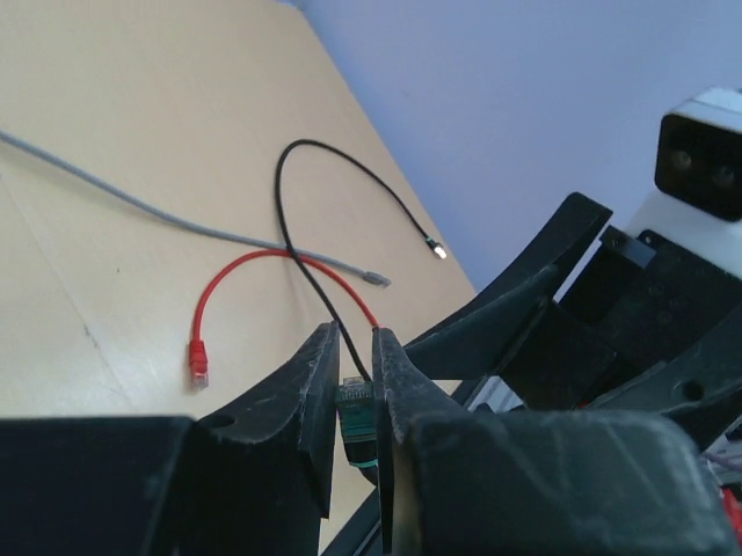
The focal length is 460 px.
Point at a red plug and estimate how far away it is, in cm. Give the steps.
Location: (197, 350)
Edges: (196, 339), (200, 388)
Span in the image = √((200 - 196)² + (388 - 339)²) = 49 px
Physical span ≈ 4.2 cm
Distance = focal length × physical span / span in the image = 460 × 4.2 / 49 = 39.4 cm
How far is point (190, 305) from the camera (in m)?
0.41
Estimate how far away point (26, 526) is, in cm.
2.9
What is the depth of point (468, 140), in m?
0.77
